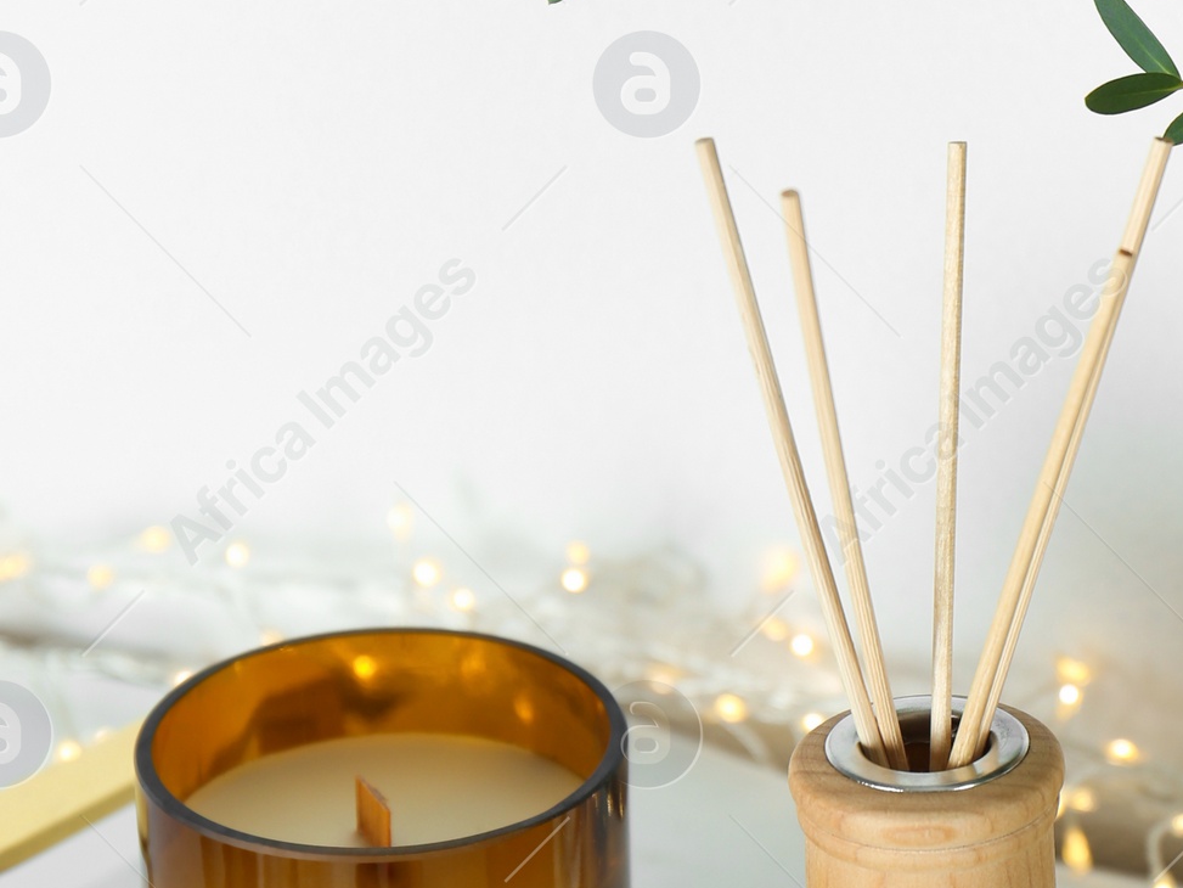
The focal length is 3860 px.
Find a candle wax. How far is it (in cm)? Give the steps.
Pixel: (398, 776)
Endpoints: (191, 799), (579, 779)
Apparent size = sqrt((579 - 191)^2 + (799 - 779)^2) = 389 px
Real size: about 7.2 cm
Distance = focal length * real size / apparent size = 3860 * 7.2 / 389 = 71.4 cm
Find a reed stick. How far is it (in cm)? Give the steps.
Pixel: (948, 455)
Endpoints: (938, 764), (955, 140)
Apparent size = sqrt((955 - 938)^2 + (764 - 140)^2) = 624 px
Real size: about 10.4 cm
Distance = focal length * real size / apparent size = 3860 * 10.4 / 624 = 64.3 cm
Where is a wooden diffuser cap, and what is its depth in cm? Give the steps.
Pixel: (931, 881)
Endpoints: (806, 884), (1051, 875)
Apparent size = sqrt((1051 - 806)^2 + (884 - 875)^2) = 245 px
Real size: about 3.9 cm
Distance = focal length * real size / apparent size = 3860 * 3.9 / 245 = 61.4 cm
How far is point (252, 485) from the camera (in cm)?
95.3
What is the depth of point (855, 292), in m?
0.865
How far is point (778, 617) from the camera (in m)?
0.904
